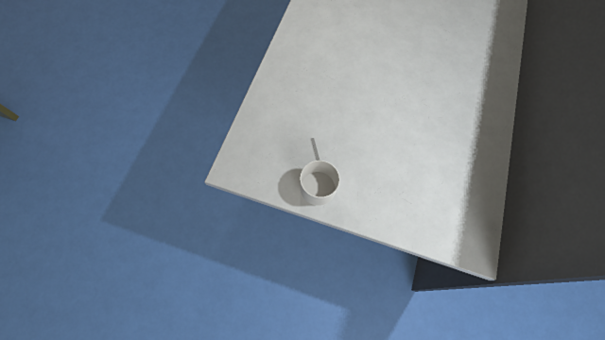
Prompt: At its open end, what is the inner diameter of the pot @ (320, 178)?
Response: Approximately 11 cm

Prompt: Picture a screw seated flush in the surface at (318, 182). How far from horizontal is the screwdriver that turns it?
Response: Approximately 90°

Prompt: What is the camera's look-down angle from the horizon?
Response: Approximately 69°

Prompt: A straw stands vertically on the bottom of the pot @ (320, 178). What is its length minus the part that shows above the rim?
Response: Approximately 8 cm

